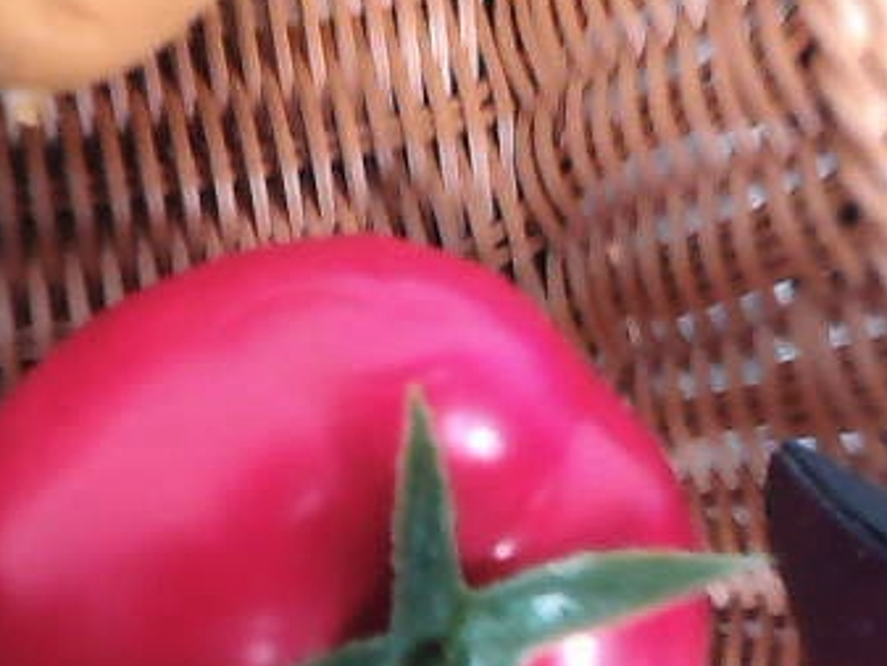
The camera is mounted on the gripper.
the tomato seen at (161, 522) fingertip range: 2.1 centimeters
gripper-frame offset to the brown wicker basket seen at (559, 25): Right 3.5 centimeters, then up 3.0 centimeters, then forward 8.1 centimeters
